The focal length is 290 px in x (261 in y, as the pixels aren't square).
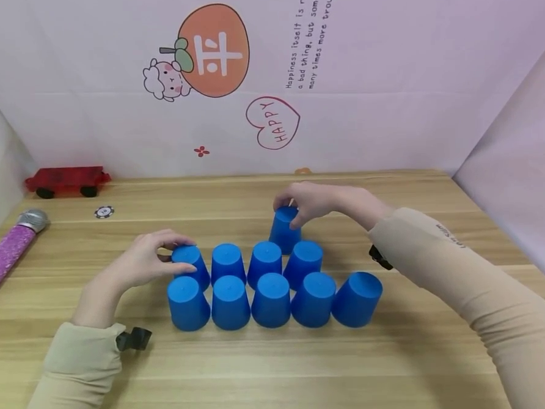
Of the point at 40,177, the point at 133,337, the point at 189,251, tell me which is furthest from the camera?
the point at 40,177

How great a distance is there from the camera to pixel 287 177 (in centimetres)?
73.0

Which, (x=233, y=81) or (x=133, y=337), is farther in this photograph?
(x=233, y=81)

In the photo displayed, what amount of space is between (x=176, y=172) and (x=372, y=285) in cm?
50.3

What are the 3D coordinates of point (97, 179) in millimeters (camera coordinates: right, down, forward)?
(-398, -65, 615)

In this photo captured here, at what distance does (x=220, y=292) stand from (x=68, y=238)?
1.206ft

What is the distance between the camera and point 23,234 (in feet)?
1.586

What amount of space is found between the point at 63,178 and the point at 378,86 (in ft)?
2.306

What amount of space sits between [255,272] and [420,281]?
0.210 m

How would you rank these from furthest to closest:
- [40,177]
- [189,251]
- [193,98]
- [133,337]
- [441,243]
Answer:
[40,177]
[193,98]
[189,251]
[133,337]
[441,243]

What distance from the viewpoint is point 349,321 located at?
44.8 cm

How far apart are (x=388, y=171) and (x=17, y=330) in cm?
81.4

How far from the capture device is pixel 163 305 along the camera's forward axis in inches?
17.48

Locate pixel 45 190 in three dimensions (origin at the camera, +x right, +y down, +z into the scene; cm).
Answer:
(-51.4, -3.4, 59.8)

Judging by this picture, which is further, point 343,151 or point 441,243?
point 343,151

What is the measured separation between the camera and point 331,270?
0.531 meters

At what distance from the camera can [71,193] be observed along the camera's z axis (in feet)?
1.981

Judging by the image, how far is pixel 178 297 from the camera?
374 millimetres

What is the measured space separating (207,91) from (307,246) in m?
0.369

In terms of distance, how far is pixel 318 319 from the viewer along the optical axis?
0.432 meters

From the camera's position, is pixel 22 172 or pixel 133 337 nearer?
pixel 133 337

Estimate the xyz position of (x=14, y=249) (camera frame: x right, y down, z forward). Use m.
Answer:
(-0.456, 0.090, 0.460)

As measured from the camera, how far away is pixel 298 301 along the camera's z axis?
0.445 meters
